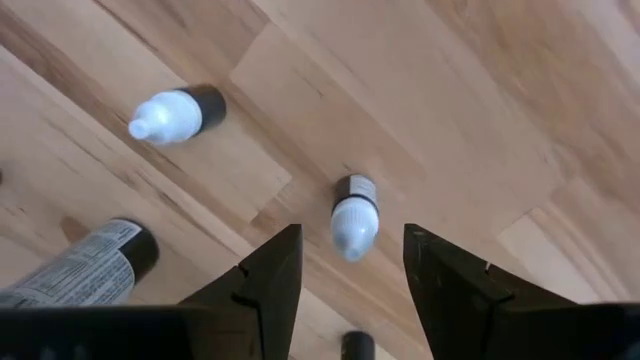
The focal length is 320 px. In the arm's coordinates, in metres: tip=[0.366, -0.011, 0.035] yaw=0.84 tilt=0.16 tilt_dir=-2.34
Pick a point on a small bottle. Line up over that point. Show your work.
Small bottle: at (187, 109)
Where the gripper would land: (357, 230)
Offset right in the image ~ -0.060 m
Offset up in the image ~ 0.040 m
Image right, in the arm's axes = (cos(yaw), sin(yaw)) = (cos(0.84), sin(0.84)) = (0.667, 0.745)
Image up, in the arm's axes = (-sin(yaw), cos(yaw)) = (-0.745, 0.667)
Move = offset right * image right + offset up * image up = -0.060 * (0.667, 0.745) + 0.040 * (-0.745, 0.667) = (-0.070, -0.018) m
Target = tip + move = (0.366, -0.011) + (-0.070, -0.018) = (0.296, -0.029) m
Distance to move = sqrt((-0.070)**2 + (-0.018)**2) = 0.072 m
Lined up before moving (within 0.02 m)? 0.072 >= 0.02, so no
